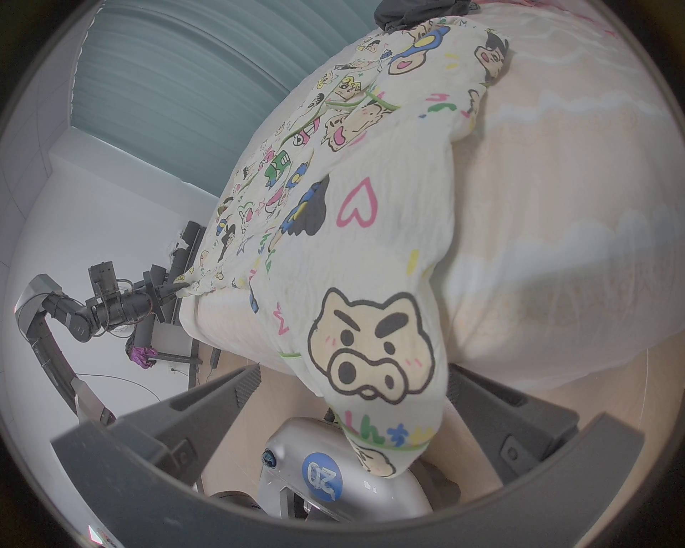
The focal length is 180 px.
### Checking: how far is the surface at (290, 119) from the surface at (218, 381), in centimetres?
48.4 cm

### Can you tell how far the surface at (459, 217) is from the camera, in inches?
2.4 in

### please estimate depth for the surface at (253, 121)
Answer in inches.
49.8 in

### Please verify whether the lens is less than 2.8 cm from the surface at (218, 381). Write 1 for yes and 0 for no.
0

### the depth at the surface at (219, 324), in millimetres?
230 mm

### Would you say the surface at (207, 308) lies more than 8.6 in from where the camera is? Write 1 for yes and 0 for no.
1

